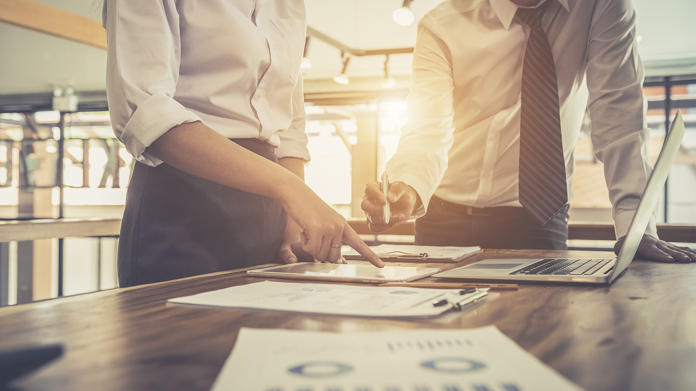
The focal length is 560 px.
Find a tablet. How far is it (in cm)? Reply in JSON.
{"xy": [344, 272], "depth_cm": 66.8}
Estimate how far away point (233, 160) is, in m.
0.655
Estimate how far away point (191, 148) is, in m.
0.649
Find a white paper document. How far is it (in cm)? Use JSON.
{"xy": [329, 298], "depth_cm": 52.2}
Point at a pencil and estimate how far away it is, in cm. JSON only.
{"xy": [452, 285], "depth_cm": 57.9}
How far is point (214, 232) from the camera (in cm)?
75.2
